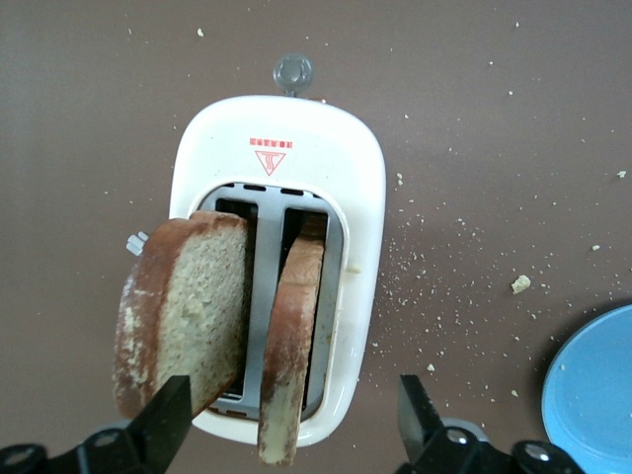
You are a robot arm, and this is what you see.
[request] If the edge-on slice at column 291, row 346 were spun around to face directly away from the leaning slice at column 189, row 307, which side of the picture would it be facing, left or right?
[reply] right
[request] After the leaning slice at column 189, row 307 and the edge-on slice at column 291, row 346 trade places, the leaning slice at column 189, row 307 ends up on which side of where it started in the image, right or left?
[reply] right
